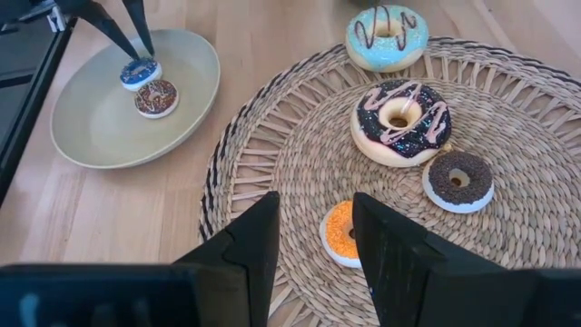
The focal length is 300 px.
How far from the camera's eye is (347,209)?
0.731 feet

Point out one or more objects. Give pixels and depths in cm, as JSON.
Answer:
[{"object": "small brown donut", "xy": [458, 180], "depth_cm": 23.3}, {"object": "large chocolate donut", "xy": [399, 120], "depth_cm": 25.1}, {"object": "woven mat", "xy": [273, 163], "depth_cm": 27.7}, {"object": "orange donut", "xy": [342, 232], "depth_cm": 21.8}, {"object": "blue donut", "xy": [388, 37], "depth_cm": 29.2}]

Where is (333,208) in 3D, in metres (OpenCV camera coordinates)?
(0.036, 0.034, 0.227)

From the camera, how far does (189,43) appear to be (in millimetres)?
360

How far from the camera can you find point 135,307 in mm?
36

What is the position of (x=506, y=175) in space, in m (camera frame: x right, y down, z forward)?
(0.175, 0.010, 0.233)

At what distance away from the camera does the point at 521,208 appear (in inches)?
8.61

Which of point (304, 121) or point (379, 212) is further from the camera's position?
point (304, 121)

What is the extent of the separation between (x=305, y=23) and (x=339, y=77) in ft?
0.35

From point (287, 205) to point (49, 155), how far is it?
0.29 metres

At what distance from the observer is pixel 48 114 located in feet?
1.23

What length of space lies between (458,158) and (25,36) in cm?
63.1

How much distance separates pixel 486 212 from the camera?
8.78 inches

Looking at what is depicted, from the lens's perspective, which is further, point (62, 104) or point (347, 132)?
point (62, 104)

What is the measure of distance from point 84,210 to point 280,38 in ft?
0.95

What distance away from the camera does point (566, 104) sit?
25.6 cm

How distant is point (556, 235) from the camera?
205 millimetres

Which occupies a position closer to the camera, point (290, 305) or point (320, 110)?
point (290, 305)
